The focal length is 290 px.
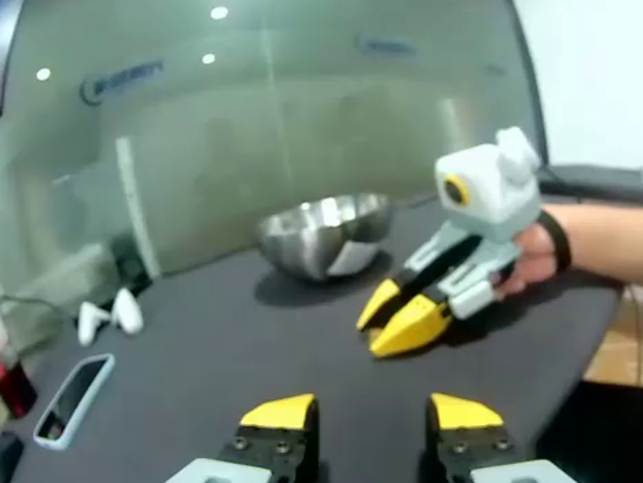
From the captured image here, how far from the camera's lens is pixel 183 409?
0.20m

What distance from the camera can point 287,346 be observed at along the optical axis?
10.45 inches

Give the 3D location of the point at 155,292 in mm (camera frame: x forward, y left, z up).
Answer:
(550, 362, -101)

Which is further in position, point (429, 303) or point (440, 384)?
point (429, 303)

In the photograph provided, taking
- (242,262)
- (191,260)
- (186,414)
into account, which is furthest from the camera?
(191,260)

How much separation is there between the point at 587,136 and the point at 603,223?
140.8 centimetres

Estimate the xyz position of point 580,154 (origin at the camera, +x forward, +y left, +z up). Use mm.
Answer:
(1014, -1307, 489)

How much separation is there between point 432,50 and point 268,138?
2.355 feet

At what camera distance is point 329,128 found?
2.633 ft

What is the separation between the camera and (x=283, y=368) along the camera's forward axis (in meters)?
0.23

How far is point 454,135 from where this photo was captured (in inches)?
38.41

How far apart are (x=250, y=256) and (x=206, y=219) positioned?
20.0 centimetres

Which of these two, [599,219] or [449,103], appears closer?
[599,219]

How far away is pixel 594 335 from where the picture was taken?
144mm

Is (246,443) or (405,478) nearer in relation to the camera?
(246,443)

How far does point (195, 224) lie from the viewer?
717 millimetres

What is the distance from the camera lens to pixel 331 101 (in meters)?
0.79

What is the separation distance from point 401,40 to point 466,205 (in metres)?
0.94

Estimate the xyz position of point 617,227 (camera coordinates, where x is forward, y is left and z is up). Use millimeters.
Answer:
(168, -276, 19)

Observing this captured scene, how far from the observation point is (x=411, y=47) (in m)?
0.85

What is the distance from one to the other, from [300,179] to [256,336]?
0.57m

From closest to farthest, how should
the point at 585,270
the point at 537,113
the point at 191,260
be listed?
the point at 585,270 < the point at 191,260 < the point at 537,113

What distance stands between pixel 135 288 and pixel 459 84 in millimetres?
1279
